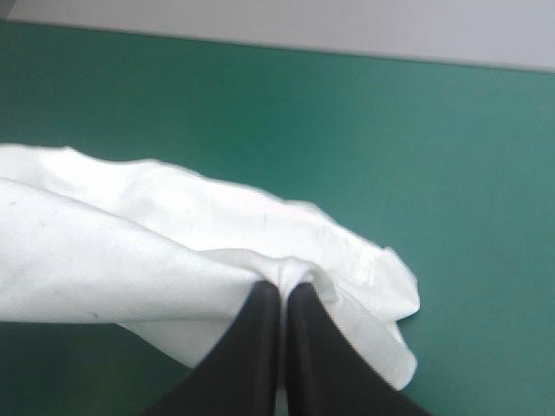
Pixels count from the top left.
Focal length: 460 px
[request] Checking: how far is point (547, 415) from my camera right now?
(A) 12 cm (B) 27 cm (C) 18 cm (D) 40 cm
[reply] B
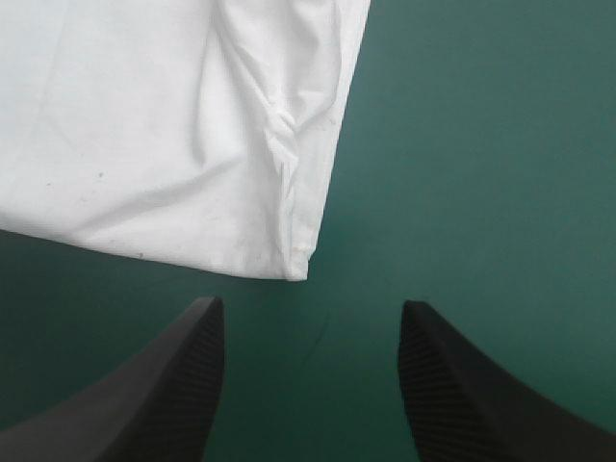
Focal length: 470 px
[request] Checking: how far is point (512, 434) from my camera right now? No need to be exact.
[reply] 7 cm
